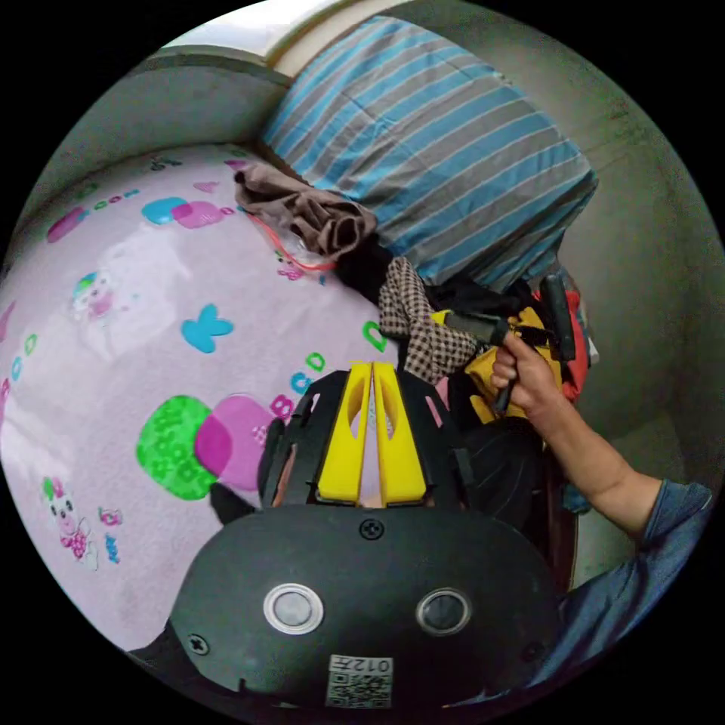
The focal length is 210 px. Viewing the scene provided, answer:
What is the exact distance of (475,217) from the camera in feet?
1.357

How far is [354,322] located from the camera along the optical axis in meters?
0.379

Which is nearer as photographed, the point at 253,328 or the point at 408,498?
the point at 408,498

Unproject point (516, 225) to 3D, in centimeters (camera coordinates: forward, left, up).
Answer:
(39.5, -40.5, 37.7)

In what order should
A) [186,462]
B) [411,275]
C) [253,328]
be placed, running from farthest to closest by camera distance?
[411,275] > [253,328] > [186,462]

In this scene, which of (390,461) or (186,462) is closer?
(390,461)

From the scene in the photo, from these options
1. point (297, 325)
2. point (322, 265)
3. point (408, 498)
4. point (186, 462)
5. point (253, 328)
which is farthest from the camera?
point (322, 265)

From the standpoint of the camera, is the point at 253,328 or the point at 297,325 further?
the point at 297,325

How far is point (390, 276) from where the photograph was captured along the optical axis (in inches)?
17.60

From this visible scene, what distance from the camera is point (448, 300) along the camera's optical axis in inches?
22.71

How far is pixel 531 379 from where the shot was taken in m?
0.198

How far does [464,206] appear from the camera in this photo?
0.398 metres

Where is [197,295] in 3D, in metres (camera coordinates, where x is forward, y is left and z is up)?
(0.217, 0.219, 0.095)

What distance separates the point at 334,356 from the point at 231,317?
0.521ft

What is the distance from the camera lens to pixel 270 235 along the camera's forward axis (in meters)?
0.331

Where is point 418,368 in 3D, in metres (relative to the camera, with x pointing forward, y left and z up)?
(0.381, -0.099, -0.002)

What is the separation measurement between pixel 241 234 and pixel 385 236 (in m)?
0.364

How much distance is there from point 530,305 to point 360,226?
1.641ft

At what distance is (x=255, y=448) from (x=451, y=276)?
0.628 metres

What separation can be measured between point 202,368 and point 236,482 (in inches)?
5.07

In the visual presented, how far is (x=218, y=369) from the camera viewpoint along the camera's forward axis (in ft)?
0.682

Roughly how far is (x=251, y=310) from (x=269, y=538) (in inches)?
11.11

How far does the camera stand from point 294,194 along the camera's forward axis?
1.046ft
